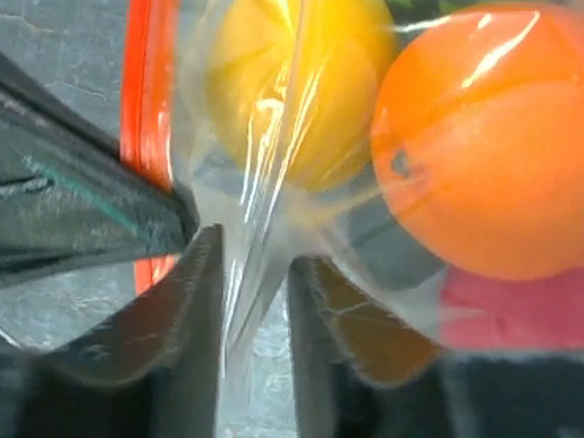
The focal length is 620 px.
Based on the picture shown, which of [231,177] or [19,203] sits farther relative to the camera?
[231,177]

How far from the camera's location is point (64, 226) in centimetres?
14.7

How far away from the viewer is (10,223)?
0.146m

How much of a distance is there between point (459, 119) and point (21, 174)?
113 mm

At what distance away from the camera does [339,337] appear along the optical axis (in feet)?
0.279

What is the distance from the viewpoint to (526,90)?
16.3 cm

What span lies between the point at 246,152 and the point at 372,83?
0.043 meters

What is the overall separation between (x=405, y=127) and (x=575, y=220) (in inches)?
2.00

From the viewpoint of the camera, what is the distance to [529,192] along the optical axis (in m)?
0.164

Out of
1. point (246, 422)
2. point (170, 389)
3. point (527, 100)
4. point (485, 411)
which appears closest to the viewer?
point (485, 411)

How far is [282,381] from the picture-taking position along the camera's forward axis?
30.4cm

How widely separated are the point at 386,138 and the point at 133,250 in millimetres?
79

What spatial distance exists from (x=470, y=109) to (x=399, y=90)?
22 millimetres

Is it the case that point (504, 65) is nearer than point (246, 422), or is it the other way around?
point (504, 65)

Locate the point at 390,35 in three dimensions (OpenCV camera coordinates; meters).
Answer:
(0.030, -0.057, 0.188)

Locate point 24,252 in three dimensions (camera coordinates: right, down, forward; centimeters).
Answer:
(-6.6, 0.8, 15.0)

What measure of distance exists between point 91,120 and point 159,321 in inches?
11.53

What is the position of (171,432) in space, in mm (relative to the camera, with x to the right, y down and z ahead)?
(-12, 21, 62)

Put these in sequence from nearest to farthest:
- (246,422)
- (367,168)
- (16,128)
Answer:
(16,128) → (367,168) → (246,422)

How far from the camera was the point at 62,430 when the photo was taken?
0.039 m

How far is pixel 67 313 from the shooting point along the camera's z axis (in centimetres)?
36.2

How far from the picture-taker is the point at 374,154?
18.5cm

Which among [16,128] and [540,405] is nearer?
[540,405]
